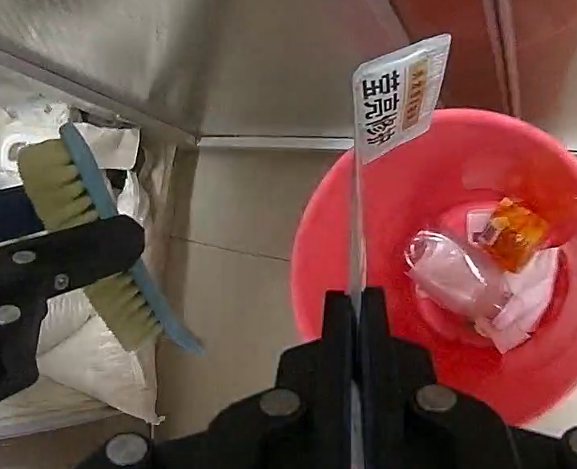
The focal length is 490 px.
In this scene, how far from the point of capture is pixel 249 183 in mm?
604

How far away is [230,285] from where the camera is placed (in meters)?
0.616

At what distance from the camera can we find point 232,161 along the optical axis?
0.615 meters

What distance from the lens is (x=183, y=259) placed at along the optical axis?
64.7cm

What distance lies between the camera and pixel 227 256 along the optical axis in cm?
62.0

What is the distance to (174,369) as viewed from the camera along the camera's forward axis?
24.91 inches

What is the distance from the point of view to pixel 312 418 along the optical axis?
0.078 meters

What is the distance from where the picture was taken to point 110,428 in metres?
0.517

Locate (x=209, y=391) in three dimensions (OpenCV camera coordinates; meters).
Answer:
(-0.109, 0.211, 0.627)

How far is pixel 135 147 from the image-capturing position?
499mm
